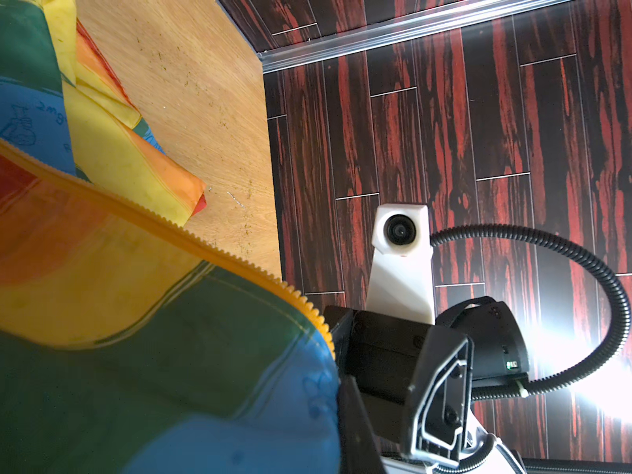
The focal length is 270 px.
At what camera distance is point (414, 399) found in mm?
119

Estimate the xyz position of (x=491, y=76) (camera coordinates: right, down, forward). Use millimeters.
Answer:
(408, -348, 595)

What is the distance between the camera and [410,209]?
0.165 metres

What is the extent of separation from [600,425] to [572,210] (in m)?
0.469

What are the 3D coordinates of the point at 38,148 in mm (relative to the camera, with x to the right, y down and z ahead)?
(-197, -59, 205)

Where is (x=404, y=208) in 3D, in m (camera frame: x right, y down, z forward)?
(0.058, -0.017, 0.167)

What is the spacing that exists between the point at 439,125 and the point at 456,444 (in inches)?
25.25

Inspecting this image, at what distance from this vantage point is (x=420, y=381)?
0.122m

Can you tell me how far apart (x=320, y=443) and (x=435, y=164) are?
0.664 meters

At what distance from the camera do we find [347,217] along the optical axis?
2.238 feet

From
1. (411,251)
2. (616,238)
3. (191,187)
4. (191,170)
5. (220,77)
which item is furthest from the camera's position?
(616,238)

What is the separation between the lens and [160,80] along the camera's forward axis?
358 millimetres

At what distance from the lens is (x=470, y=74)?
0.606 m

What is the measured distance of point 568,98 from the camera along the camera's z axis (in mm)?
555

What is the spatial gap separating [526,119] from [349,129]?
0.403 m

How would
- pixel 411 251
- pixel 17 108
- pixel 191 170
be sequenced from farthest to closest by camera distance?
pixel 191 170, pixel 17 108, pixel 411 251

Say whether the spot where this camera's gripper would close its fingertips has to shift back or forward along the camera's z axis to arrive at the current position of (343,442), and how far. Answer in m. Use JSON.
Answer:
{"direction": "back", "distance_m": 0.029}

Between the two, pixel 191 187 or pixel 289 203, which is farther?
pixel 289 203

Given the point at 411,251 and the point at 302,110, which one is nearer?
the point at 411,251

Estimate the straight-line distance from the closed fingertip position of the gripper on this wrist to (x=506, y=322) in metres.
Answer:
0.194

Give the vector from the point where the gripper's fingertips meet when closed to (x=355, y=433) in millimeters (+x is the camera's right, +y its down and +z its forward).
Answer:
(4, -6, -27)

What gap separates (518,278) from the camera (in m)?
0.583

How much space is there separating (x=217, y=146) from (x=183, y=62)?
4.51 inches

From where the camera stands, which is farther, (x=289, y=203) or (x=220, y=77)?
(x=289, y=203)

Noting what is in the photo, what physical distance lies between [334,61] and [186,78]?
421 mm

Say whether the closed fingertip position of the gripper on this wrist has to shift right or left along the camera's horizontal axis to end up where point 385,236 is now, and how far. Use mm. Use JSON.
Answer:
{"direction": "right", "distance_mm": 42}

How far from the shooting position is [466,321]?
0.740 feet
